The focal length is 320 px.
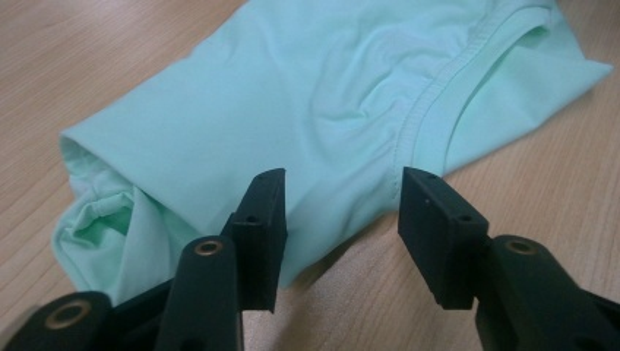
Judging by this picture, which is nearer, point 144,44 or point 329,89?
point 329,89

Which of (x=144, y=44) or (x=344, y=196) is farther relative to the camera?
(x=144, y=44)

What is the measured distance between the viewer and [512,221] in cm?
12.2

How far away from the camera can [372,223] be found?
10.8cm

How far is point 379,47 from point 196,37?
0.348 feet

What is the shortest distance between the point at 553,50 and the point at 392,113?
0.100 m

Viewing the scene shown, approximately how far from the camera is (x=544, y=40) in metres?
0.166

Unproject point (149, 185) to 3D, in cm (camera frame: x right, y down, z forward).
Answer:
(-5.4, 0.3, 10.7)

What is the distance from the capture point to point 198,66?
163mm

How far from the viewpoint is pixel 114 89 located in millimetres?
168

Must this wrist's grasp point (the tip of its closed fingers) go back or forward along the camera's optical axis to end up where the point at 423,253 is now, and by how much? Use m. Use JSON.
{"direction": "back", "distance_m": 0.031}

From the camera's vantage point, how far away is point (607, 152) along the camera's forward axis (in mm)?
136

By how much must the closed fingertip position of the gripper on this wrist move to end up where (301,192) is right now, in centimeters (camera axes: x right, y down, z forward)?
(-1.3, 0.0, 0.5)

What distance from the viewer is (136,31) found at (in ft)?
0.628

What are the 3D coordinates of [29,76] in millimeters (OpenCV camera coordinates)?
(-156, -55, 176)

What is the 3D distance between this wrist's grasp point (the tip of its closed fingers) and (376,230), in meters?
0.018

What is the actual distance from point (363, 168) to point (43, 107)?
0.554 feet

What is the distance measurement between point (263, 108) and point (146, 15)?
12.0 cm

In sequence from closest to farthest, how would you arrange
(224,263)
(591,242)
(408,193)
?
(224,263), (408,193), (591,242)

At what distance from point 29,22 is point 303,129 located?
0.663ft

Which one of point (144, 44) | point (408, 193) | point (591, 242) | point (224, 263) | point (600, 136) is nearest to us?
point (224, 263)

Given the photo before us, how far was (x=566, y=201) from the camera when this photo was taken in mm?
126

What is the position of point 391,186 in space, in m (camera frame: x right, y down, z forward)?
(0.029, 0.004, 0.112)

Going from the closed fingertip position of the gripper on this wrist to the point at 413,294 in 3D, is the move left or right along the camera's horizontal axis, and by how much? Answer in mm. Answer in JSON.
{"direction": "right", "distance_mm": 26}

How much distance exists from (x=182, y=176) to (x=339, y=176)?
5.8 centimetres

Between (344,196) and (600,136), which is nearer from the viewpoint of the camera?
(344,196)

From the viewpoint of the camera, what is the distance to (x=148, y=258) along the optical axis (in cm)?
9.5
